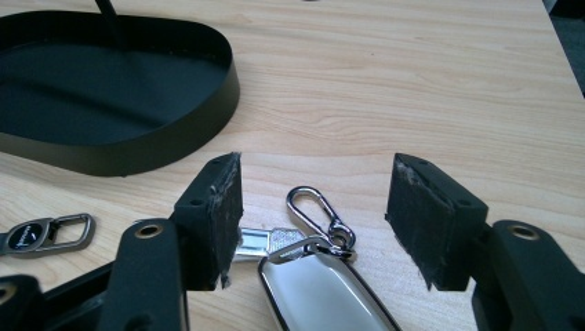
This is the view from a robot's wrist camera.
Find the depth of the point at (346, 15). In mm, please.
324
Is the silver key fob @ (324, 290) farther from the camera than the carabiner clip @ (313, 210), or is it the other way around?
carabiner clip
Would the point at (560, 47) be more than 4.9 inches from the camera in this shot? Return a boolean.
true
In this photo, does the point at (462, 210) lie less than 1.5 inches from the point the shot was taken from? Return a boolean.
false
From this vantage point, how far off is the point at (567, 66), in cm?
24.4
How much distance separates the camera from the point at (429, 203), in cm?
7.8
